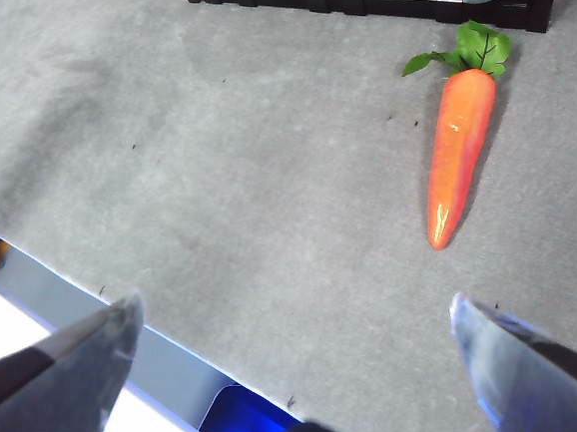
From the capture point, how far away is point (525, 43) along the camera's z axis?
37.4cm

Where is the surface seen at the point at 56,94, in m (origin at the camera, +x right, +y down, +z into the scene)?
(-0.292, -0.154, 0.580)

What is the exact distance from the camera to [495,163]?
1.134 feet

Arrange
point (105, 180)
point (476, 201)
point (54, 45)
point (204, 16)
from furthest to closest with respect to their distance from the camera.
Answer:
1. point (54, 45)
2. point (204, 16)
3. point (105, 180)
4. point (476, 201)

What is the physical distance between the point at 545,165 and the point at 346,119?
16.6 centimetres

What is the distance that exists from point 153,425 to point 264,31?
1.305ft

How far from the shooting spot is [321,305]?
35.5 centimetres

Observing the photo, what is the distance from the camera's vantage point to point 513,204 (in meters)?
0.330

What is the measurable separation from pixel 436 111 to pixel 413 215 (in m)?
0.096

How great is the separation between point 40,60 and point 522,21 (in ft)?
1.931

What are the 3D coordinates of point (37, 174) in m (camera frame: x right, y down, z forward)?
(-0.291, -0.049, 0.535)

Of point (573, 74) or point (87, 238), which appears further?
point (87, 238)

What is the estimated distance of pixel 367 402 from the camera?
1.038 feet

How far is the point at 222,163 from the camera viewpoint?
0.440 meters

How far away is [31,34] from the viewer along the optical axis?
65.8 centimetres

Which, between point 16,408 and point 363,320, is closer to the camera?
point 16,408

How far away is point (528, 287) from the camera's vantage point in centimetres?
30.6

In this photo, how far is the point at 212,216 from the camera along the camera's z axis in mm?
422

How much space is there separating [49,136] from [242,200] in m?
0.291

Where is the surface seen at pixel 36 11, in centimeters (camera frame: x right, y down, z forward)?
(-37.2, -30.2, 67.8)

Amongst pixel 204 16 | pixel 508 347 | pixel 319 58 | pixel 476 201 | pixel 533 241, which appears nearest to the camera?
pixel 508 347

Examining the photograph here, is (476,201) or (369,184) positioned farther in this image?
(369,184)

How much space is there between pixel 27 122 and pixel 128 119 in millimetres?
162
